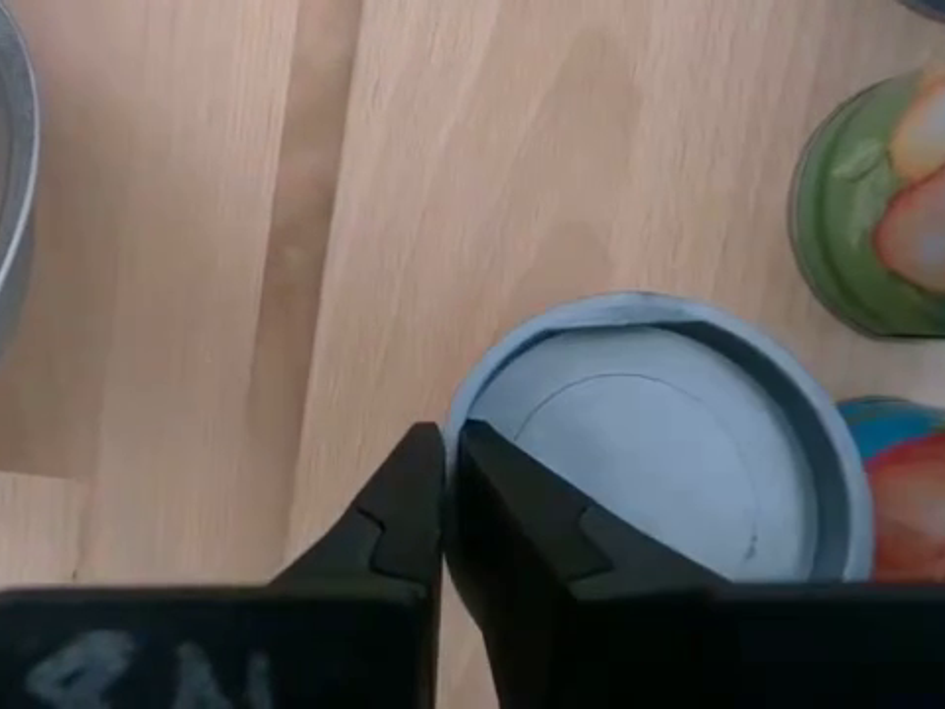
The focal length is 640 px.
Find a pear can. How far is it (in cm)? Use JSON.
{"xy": [906, 180], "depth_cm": 12.6}
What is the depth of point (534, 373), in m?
0.109
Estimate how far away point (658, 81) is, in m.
0.154
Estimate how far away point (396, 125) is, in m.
0.153
